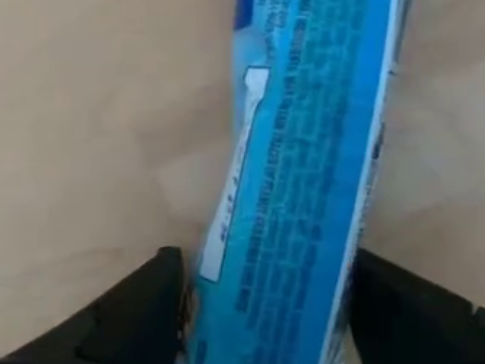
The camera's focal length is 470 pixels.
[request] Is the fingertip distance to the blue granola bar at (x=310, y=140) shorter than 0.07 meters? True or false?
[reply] true
